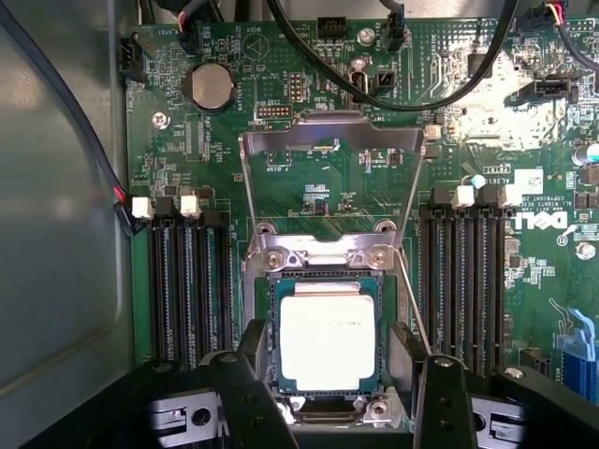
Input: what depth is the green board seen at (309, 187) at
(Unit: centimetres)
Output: It's roughly 17.1 centimetres from the lens.
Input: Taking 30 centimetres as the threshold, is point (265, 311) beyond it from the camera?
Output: no
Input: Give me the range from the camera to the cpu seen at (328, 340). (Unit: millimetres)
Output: It's 165 millimetres away.
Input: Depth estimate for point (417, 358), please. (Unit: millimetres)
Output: It's 110 millimetres away.
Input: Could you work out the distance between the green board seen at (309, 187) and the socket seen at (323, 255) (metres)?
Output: Around 0.032 metres.
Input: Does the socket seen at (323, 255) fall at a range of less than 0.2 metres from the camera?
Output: yes
